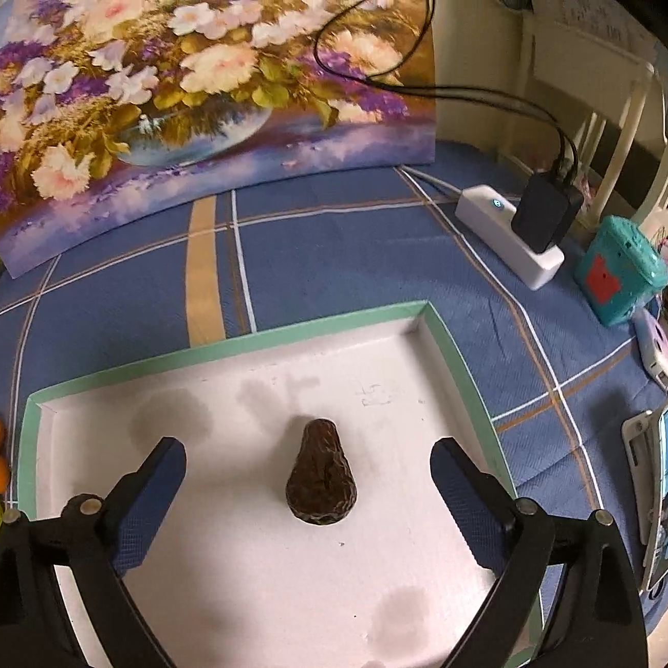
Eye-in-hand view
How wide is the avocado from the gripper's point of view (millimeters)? 30 mm
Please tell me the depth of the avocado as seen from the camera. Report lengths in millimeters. 134 mm
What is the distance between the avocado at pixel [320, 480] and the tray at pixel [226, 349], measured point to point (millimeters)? 93 mm
